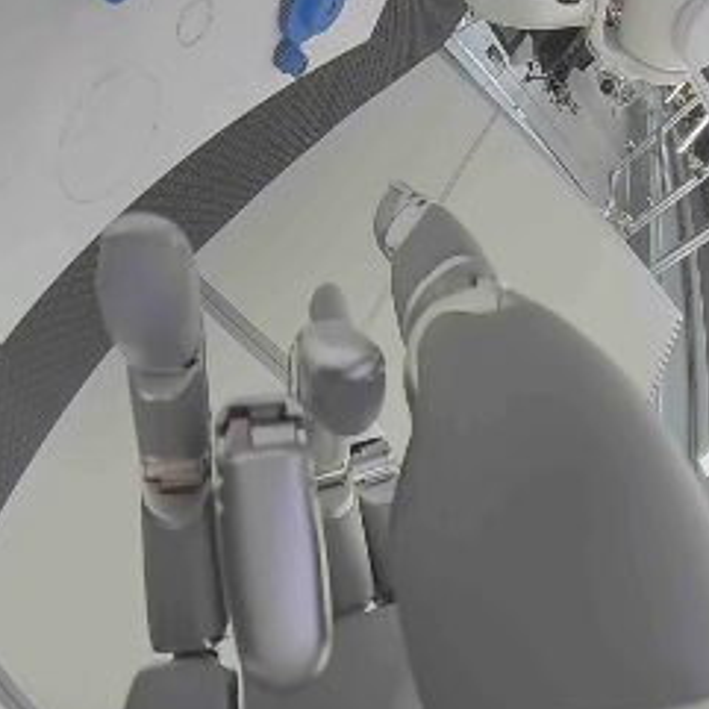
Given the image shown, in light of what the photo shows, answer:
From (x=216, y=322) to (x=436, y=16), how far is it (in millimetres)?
812

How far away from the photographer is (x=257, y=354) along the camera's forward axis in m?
1.109

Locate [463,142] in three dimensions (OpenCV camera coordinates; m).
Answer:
(0.351, -0.584, 1.249)

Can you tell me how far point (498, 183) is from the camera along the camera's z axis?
4.006ft

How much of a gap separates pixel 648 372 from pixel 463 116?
1.050 meters

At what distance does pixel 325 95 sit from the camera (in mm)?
427

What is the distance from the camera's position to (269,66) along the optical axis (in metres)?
0.276

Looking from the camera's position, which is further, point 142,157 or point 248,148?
point 248,148

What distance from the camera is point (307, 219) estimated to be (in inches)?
45.39

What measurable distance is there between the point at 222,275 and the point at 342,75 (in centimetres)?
75.5

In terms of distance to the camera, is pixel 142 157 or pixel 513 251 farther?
pixel 513 251

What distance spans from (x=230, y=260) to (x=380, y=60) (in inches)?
28.23

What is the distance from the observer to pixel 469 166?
1.226 m

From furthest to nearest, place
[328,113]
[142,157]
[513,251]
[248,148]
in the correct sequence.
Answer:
[513,251], [328,113], [248,148], [142,157]

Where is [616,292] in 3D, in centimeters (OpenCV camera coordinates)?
(93.1, -18.7, 121.2)

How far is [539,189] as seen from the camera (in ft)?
3.936

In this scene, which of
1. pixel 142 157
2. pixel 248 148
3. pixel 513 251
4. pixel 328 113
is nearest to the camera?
pixel 142 157

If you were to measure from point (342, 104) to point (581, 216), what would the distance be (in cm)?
106.0

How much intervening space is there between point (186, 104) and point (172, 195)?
79 mm

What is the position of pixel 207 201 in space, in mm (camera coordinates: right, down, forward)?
(-139, -111, 353)

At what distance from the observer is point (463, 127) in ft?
4.081

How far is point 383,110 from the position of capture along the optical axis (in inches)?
46.61

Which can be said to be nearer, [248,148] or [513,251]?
[248,148]
